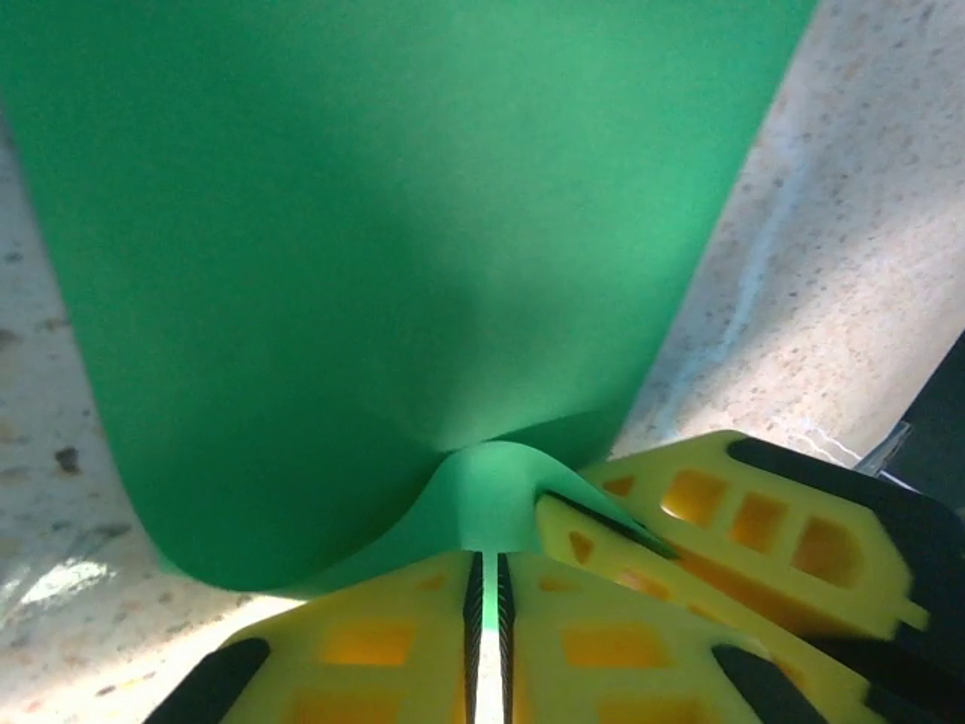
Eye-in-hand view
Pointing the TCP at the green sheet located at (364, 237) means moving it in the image up.
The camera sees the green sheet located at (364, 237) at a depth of 6.6 cm.
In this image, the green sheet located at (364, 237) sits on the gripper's left.
